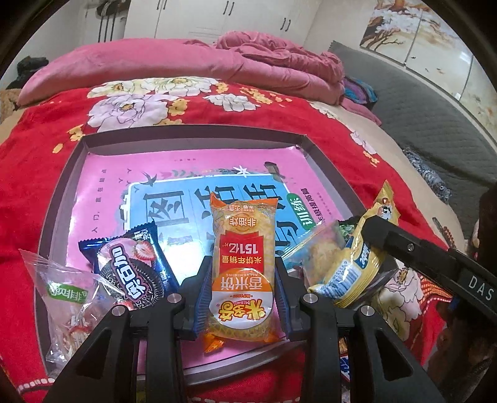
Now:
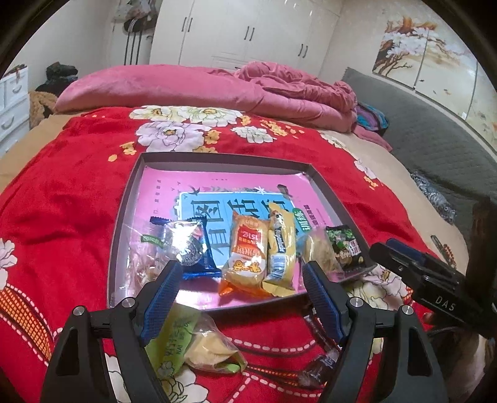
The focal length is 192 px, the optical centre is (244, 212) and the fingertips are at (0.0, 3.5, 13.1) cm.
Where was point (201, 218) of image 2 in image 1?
[151, 225]
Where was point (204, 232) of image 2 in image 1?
[157, 249]
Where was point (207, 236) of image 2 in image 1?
[163, 255]
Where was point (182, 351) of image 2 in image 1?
out of view
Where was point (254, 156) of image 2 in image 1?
[231, 126]
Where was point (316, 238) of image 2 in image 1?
[324, 238]
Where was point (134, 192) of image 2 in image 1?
[70, 192]
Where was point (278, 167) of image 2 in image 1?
[263, 139]
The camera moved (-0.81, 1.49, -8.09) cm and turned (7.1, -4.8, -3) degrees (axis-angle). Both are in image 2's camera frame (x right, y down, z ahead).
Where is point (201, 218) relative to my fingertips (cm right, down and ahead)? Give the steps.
Same point in image 1: (151, 225)
Lens distortion: too large to triangulate
Estimated depth ≈ 20.2 cm
Right of the camera = (x - centre x) * depth / focal length = (201 - 244) * 20.2 / 192 = -4.5 cm
Down from the camera = (y - centre y) * depth / focal length = (218 - 212) * 20.2 / 192 = 0.6 cm
Offset = (right, down, depth) - fingertips = (-4.5, 0.6, 20.2) - (0.0, 3.5, 13.1) = (-4.5, -2.9, 7.1) cm
If I closed now, would that point be between the fingertips? no
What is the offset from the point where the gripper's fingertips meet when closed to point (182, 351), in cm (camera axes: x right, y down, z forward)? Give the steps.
Same point in image 1: out of view, so can't triangulate
Estimated depth ≈ 11.3 cm
Right of the camera ≈ -4.8 cm
Down from the camera ≈ 10.7 cm
Offset = (right, down, depth) - fingertips = (-4.8, 10.7, 11.3) - (0.0, 3.5, 13.1) = (-4.8, 7.2, -1.8) cm
If I closed now, would that point be between the fingertips? no
